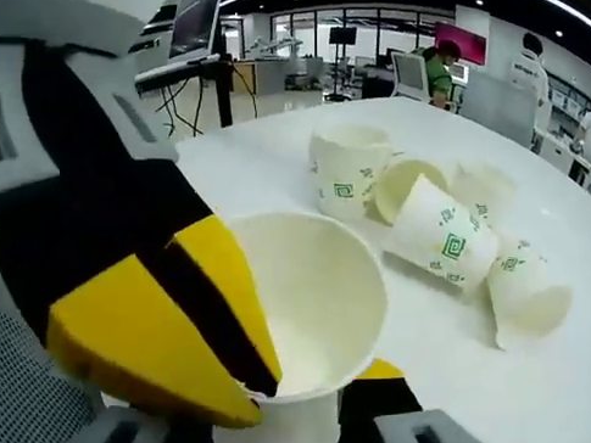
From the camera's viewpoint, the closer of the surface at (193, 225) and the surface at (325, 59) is the surface at (193, 225).
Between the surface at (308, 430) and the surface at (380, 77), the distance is 4.27 m.
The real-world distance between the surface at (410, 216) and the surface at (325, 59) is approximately 5.89 m.
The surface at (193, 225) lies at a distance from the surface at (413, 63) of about 2.21 m.
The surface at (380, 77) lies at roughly 3.39 m from the camera.
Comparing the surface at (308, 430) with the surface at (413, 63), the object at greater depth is the surface at (413, 63).
